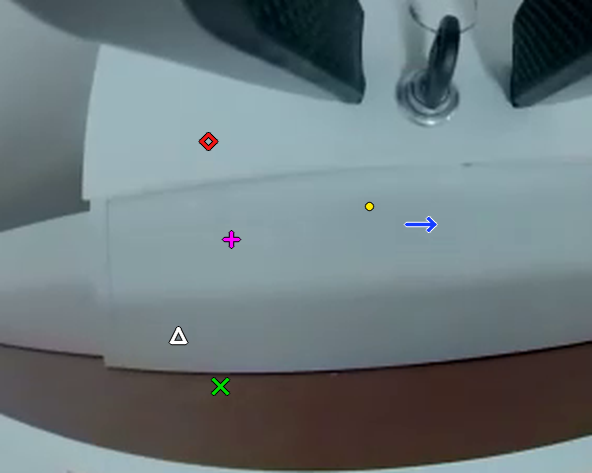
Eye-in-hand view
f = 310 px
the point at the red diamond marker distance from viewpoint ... 5.2 inches.
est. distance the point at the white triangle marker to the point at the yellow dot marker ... 3.9 inches.
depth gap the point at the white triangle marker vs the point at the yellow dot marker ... 1.0 inches.
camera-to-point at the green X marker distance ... 4.7 inches.
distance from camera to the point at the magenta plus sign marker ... 5.3 inches.
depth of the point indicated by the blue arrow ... 4.2 inches.
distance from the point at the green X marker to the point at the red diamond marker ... 3.6 inches.
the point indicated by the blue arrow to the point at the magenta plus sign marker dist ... 3.1 inches.
